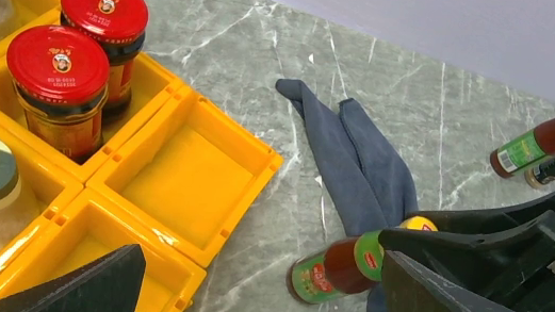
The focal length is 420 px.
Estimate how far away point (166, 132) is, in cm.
42.2
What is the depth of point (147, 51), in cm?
49.5
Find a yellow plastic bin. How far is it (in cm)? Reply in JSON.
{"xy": [186, 178], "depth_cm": 45.1}
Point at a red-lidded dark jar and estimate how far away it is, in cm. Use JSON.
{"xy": [59, 66], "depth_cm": 29.2}
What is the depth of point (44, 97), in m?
0.285
